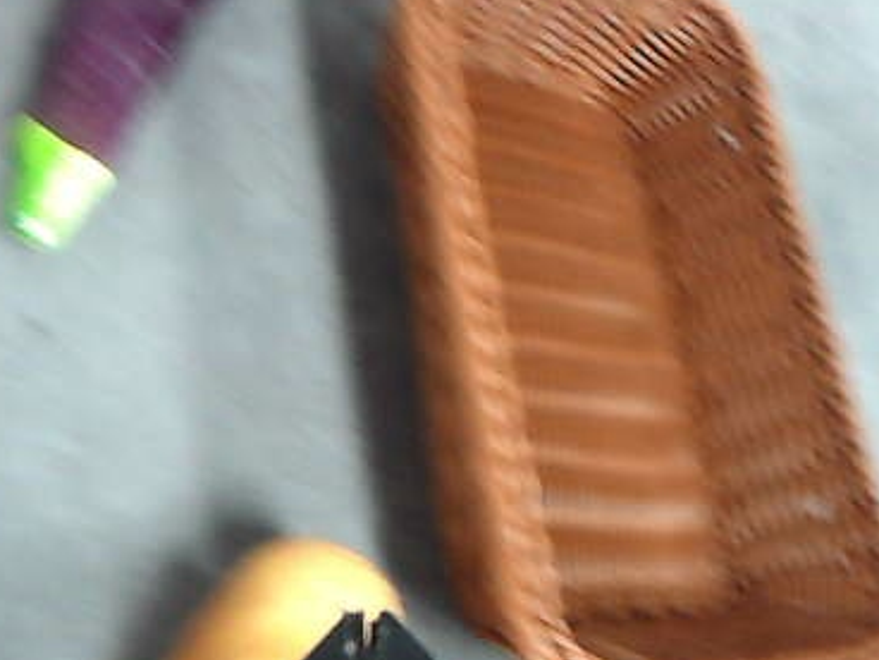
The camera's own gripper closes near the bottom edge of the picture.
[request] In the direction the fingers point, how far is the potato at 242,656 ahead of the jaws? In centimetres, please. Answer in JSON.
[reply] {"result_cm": 10.9}
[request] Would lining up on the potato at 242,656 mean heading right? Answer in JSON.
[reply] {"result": false}
